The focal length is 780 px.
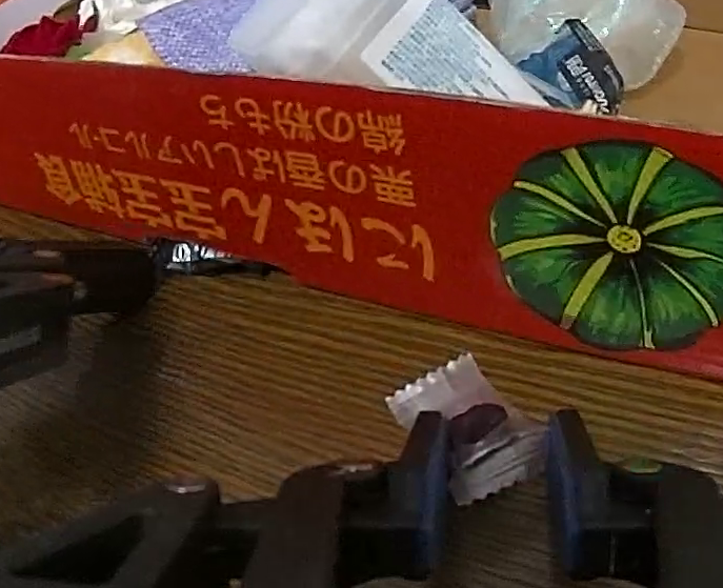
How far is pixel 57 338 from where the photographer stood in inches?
6.13

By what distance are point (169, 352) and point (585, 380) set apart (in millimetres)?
115

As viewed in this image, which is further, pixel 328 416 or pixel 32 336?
pixel 328 416

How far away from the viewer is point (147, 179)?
0.230 metres

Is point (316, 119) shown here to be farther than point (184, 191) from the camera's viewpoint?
No

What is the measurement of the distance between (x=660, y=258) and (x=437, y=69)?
73 mm

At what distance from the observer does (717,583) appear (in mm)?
65

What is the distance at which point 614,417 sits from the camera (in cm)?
17.7

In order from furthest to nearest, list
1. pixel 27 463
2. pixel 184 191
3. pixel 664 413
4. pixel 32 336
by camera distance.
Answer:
pixel 184 191
pixel 27 463
pixel 664 413
pixel 32 336

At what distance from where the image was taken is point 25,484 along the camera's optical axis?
0.627 feet

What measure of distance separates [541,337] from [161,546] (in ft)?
0.436

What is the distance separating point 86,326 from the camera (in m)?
0.236

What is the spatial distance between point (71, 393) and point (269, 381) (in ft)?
0.200

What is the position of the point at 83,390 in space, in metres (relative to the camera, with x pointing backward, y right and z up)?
(-0.214, -0.080, -0.028)

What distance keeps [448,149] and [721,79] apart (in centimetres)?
18.8

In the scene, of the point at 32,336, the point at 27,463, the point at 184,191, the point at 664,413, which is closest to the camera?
the point at 32,336

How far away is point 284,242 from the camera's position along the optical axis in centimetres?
21.7

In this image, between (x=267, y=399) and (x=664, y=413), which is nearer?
(x=664, y=413)

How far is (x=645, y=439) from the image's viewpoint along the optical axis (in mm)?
171

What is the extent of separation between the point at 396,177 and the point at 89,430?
10.7cm

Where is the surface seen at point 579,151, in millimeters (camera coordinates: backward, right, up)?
(-147, 42, 28)

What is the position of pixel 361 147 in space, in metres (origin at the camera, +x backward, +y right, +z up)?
(-0.178, 0.000, 0.033)

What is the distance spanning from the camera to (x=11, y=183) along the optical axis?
281 millimetres
